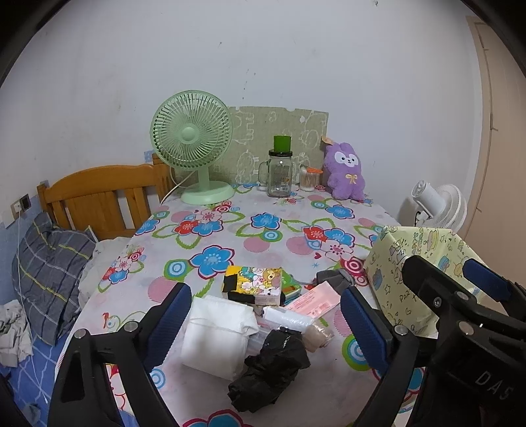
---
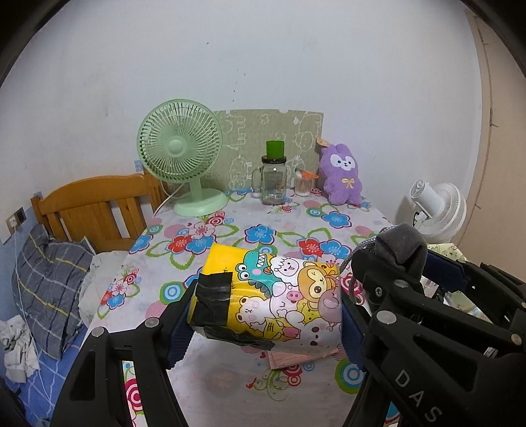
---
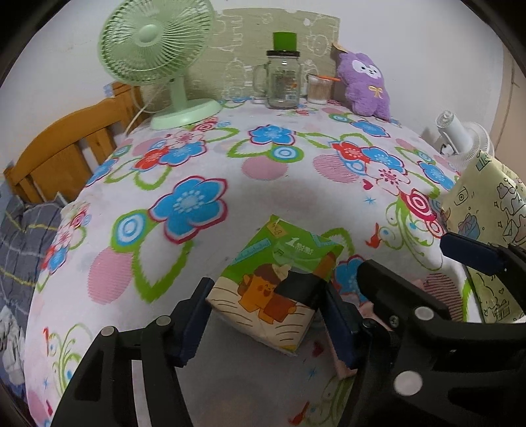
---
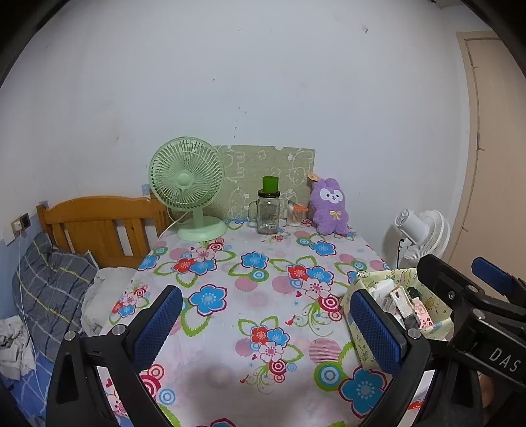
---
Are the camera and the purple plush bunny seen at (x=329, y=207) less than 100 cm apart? Yes
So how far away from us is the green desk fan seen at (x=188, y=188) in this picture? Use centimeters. 50.4 cm
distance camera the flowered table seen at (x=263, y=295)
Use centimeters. 42.0 cm
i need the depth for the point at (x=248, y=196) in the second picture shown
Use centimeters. 66.5 cm
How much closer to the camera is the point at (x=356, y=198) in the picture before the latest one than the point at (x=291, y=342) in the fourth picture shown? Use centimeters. 11.9 cm
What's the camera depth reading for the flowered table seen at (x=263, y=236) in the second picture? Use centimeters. 46.8 cm
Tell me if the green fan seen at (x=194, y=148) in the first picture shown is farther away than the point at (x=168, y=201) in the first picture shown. No
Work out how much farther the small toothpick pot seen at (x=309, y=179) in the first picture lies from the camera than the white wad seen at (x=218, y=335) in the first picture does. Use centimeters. 47.4 cm
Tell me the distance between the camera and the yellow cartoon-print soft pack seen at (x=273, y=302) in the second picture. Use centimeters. 9.2 cm
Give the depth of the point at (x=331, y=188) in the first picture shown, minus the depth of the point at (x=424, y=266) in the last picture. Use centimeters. 55.1 cm
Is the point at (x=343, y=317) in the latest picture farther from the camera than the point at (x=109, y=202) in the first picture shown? No
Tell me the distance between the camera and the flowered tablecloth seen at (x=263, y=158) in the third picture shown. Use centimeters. 24.3 cm
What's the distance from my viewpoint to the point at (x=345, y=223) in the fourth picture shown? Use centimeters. 69.4 cm
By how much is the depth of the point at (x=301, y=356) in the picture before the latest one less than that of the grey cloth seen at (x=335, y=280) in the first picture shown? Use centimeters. 17.0 cm
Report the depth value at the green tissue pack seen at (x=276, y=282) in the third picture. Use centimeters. 10.0 cm
